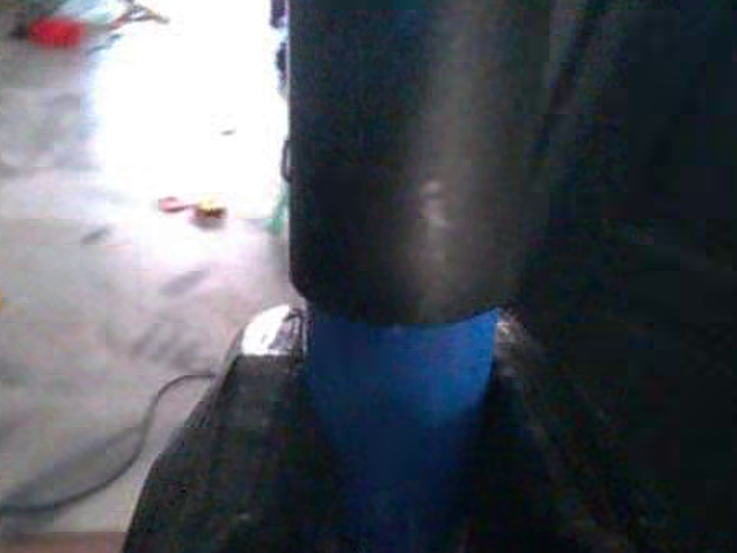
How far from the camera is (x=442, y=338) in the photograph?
2.53 inches

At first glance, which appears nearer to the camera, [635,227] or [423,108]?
[423,108]

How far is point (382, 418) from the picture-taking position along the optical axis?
0.07 m

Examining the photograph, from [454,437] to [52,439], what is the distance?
3.541ft

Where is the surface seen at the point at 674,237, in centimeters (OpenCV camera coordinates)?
(34.4, -4.4, 78.5)

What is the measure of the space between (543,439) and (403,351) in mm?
17

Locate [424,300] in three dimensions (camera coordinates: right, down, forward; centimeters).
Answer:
(0.5, 0.2, 6.2)

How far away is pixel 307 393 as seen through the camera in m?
0.07

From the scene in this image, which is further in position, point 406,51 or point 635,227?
point 635,227

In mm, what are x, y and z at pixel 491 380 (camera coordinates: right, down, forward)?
(13, 12, 75)

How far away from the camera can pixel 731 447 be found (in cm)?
83.2

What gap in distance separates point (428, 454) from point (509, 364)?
14mm

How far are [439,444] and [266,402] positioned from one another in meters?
0.02

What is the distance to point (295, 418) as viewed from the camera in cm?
6.8

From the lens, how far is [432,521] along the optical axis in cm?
7.6

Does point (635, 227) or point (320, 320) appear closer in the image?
point (320, 320)

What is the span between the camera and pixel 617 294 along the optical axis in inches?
32.79

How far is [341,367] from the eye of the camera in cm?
6.7

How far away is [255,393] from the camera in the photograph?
0.226 feet

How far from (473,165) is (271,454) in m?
0.03
